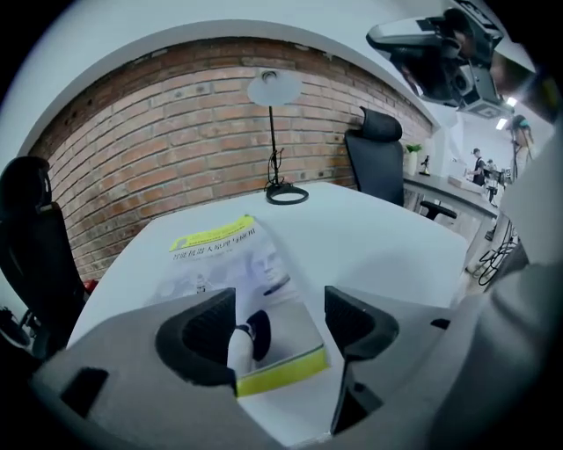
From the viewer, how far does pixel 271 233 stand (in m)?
0.266

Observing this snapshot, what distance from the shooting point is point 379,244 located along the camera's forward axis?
0.666ft

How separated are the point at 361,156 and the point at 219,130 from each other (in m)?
0.644

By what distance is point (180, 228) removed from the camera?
1.053 ft

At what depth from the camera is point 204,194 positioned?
493 millimetres

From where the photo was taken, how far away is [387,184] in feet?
2.073

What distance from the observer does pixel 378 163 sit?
0.593m

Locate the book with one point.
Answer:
(237,282)

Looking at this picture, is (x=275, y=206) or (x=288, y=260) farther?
(x=275, y=206)

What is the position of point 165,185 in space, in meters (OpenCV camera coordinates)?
(-0.460, -0.155, 0.415)

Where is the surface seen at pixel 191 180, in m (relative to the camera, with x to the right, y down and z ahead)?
(-0.358, -0.175, 0.450)

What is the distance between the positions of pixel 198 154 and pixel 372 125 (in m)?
0.815

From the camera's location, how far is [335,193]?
0.460 m

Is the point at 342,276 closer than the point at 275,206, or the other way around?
the point at 342,276

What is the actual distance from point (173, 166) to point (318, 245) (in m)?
0.572

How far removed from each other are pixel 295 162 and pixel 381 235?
1.608 feet

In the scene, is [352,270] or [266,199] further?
[266,199]

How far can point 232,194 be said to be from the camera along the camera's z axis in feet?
1.765
